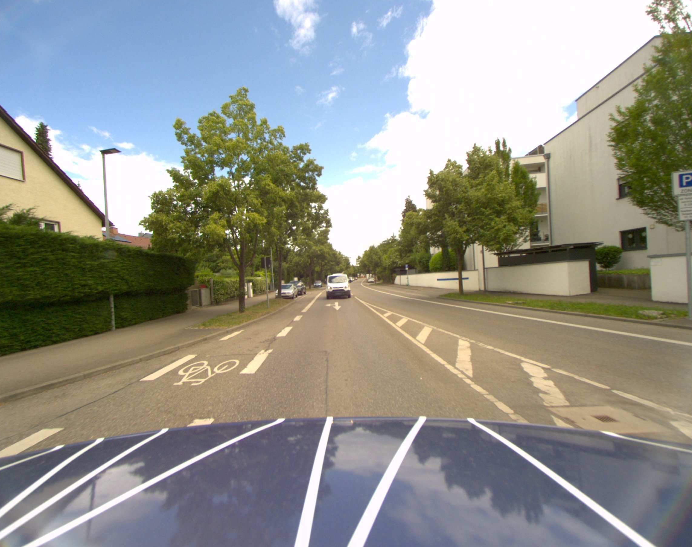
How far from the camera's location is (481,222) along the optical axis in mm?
15669

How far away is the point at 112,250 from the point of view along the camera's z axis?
8.40 metres

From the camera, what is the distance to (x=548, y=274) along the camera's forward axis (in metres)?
14.8

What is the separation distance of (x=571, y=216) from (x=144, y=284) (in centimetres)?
2475

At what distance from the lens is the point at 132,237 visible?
3392cm

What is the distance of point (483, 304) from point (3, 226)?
1698 centimetres

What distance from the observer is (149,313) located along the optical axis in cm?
1082

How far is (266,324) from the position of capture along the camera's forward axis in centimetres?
1077

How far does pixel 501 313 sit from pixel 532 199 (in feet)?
40.7

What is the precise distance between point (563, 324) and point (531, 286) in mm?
8507

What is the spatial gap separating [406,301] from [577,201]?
41.8 feet

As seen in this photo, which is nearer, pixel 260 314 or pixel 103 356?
pixel 103 356

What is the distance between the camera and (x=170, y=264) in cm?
1201

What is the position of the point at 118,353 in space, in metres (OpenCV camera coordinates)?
(-5.69, 1.98, 6.44)

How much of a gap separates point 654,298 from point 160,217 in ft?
58.9

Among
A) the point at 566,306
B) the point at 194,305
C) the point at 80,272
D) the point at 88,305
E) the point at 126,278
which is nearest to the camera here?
the point at 80,272

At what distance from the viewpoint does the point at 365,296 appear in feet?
78.7

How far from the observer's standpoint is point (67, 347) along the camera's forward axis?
22.9ft

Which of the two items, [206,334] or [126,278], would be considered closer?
[206,334]

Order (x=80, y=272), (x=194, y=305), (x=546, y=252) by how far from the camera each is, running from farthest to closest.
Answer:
(x=546, y=252)
(x=194, y=305)
(x=80, y=272)

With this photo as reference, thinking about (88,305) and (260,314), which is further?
(260,314)

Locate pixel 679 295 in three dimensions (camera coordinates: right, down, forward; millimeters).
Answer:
(10803, 733, 9620)

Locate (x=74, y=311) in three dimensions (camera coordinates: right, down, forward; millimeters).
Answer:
(-7875, 1106, 7453)
